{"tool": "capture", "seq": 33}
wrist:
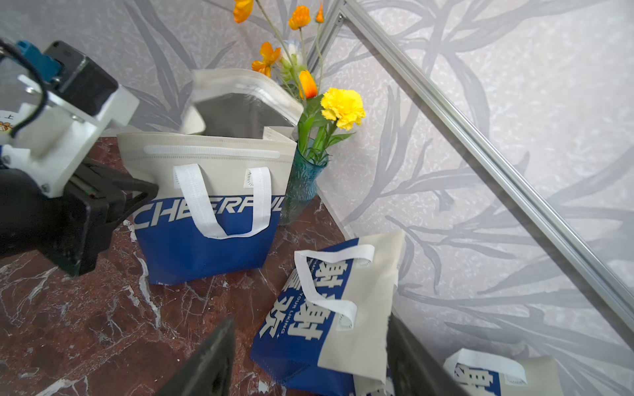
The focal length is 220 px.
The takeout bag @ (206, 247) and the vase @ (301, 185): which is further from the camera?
The vase
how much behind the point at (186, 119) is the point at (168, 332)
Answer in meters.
About 0.091 m
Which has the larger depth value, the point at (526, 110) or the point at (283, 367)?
The point at (526, 110)
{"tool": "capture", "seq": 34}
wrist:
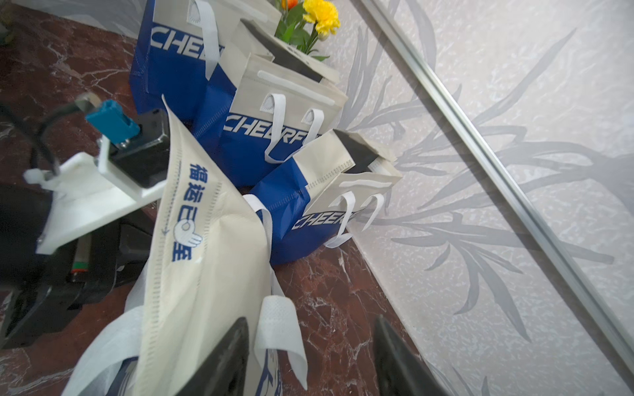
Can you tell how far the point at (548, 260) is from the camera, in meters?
About 0.476 m
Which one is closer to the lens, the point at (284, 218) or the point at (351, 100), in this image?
The point at (284, 218)
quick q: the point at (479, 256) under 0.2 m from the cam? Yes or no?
No
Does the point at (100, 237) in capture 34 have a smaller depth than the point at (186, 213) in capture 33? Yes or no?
Yes
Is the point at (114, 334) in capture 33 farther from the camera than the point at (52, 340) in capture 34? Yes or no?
Yes
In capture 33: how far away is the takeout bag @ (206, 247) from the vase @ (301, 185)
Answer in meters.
About 0.230 m
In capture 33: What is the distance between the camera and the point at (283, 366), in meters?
About 0.308 m
